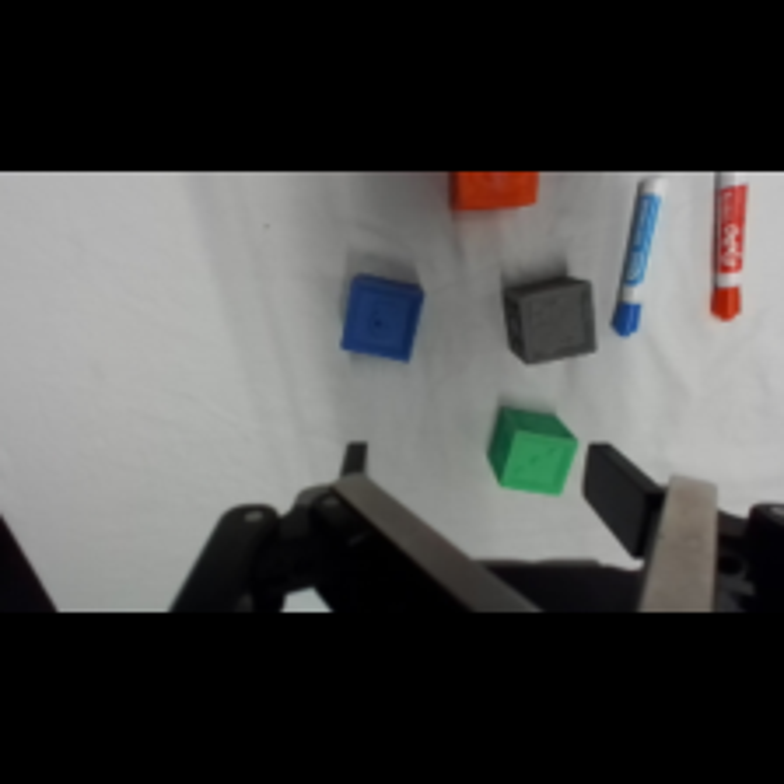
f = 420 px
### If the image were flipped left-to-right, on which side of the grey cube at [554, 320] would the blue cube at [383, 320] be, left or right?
right

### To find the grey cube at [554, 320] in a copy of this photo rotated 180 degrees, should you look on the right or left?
left

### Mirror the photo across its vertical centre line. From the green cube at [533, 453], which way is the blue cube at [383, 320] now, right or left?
right

